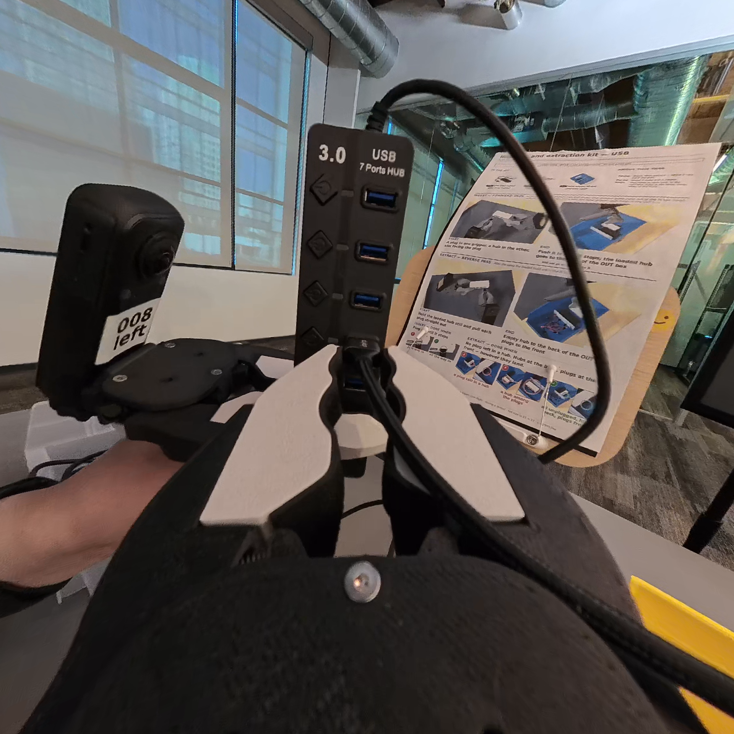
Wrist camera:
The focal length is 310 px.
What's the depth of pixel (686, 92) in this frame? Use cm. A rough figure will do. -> 271 centimeters
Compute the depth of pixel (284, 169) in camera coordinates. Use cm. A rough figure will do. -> 308 centimeters
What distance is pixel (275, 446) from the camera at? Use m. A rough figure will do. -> 0.08 meters
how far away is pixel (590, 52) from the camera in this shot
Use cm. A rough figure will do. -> 196 centimeters
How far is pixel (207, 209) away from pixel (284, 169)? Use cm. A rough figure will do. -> 94 centimeters
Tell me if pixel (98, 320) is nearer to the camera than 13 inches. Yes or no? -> yes
